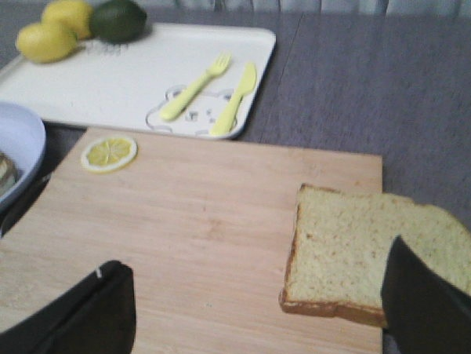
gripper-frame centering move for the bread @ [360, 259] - 8 centimeters to the right / 9 centimeters down
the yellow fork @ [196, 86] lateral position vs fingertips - 7 centimeters to the left
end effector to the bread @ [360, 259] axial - 16 centimeters
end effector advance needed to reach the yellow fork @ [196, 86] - 41 centimeters
